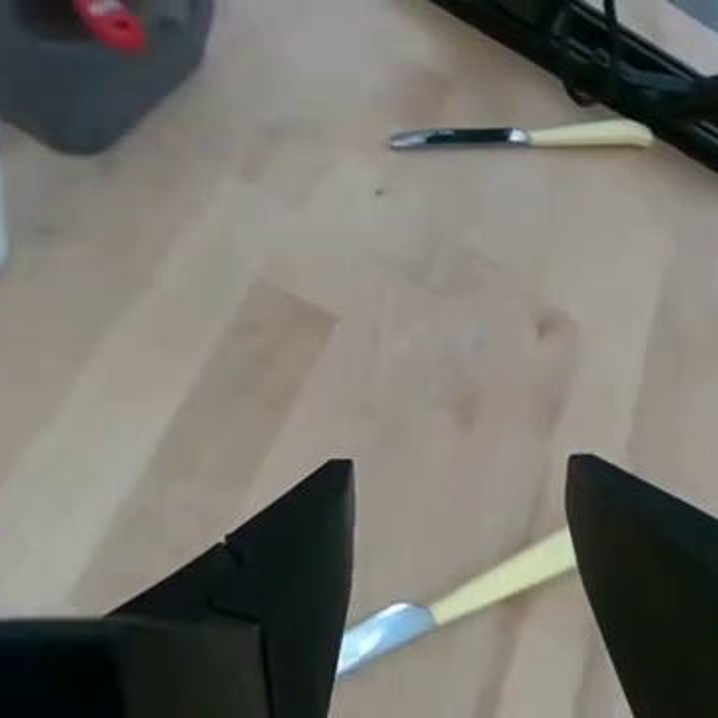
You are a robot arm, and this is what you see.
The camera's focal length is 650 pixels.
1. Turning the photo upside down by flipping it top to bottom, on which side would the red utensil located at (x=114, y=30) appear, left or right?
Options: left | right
left
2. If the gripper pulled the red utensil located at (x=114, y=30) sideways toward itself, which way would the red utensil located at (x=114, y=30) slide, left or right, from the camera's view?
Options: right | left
right
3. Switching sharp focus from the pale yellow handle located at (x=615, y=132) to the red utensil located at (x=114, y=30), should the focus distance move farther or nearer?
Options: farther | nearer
nearer
